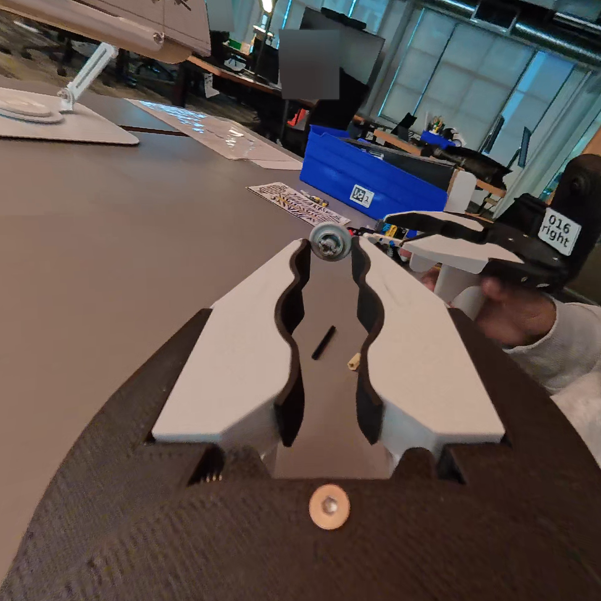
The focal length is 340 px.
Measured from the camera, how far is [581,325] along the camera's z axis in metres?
0.268

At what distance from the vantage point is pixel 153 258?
294mm

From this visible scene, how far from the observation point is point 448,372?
7.4cm

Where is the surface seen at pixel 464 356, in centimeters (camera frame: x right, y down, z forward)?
(3.9, 1.3, 7.8)

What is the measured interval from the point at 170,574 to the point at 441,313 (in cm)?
7.6

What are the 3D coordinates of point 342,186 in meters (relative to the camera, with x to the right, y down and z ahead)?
(0.082, -0.218, 0.620)

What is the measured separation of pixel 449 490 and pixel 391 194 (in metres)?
0.590

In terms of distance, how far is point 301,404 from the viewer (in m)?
0.192

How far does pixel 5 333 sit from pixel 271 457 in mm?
154

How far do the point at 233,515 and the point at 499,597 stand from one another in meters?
0.036

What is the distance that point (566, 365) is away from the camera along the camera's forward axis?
0.916 ft

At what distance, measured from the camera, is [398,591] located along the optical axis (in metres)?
0.044

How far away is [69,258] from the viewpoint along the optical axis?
0.261 meters

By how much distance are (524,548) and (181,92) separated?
2.906m

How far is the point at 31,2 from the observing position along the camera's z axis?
1.026 feet

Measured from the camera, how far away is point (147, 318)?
23.9 centimetres

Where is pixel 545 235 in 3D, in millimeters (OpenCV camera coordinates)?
(229, -62, 290)
